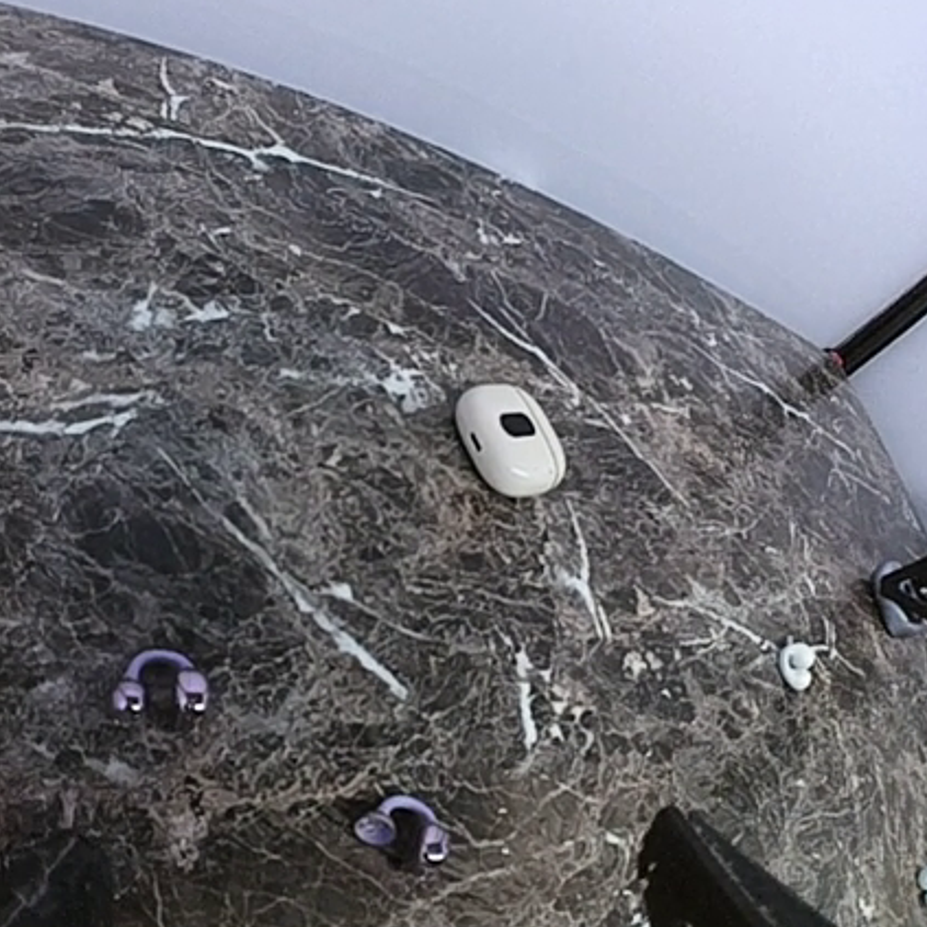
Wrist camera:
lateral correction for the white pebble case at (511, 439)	5.8 cm to the right
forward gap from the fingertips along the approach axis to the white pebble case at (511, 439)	22.7 cm
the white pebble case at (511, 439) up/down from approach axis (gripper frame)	2.6 cm down
